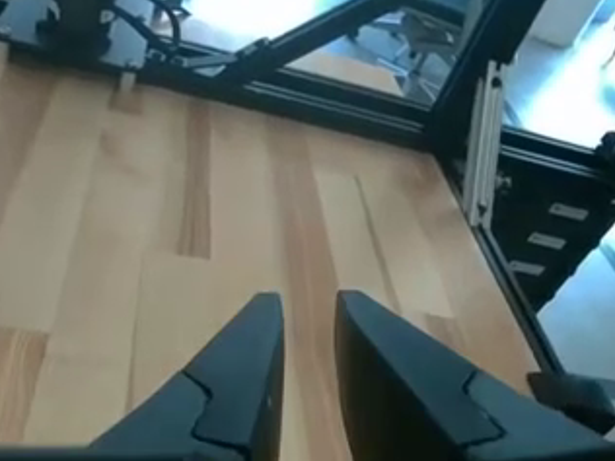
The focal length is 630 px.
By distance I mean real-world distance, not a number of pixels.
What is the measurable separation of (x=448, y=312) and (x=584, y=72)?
3.854 m

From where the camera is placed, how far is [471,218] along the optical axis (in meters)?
0.563

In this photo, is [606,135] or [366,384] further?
[606,135]

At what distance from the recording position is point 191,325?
0.363 metres

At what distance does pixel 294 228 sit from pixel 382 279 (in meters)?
0.073

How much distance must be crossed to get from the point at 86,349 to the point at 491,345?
0.885 ft

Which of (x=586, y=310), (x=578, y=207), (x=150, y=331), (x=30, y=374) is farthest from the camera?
(x=586, y=310)

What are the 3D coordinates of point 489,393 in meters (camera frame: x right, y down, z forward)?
(0.020, 0.018, 0.071)

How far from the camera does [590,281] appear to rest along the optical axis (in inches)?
88.90

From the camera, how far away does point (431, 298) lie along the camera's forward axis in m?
0.462

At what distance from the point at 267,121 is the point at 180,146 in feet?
0.357

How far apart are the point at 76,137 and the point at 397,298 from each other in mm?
263

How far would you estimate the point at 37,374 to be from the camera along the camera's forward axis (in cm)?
30.2

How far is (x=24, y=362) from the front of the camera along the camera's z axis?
304 millimetres

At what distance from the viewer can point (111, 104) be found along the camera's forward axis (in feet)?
1.672

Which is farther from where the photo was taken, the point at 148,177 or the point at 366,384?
the point at 148,177

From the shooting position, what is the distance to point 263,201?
480mm

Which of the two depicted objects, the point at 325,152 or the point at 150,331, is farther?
the point at 325,152

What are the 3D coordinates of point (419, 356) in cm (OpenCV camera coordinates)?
(1.4, 1.6, 8.1)

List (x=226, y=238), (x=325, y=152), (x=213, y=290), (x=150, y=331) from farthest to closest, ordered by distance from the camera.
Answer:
(x=325, y=152) > (x=226, y=238) > (x=213, y=290) > (x=150, y=331)

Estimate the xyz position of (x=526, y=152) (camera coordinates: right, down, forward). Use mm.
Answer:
(226, -82, 672)

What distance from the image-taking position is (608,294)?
222.8 cm

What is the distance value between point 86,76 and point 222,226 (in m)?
0.205
